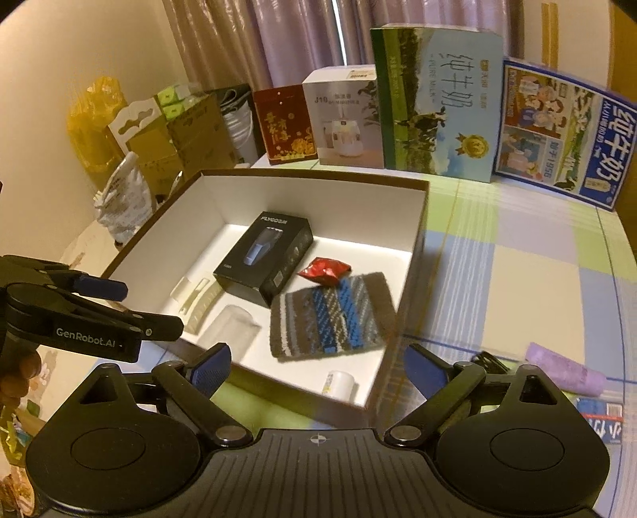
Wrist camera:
Would pixel <246, 401> be farther from the viewpoint than pixel <295, 224>?
[a] Yes
[b] No
[b] No
Would pixel <177, 96> be farther from the viewpoint than pixel <209, 188>?
[a] No
[b] Yes
[b] Yes
Would pixel <110, 111> be farther from the viewpoint than pixel <324, 287>?
[a] No
[b] Yes
[b] Yes
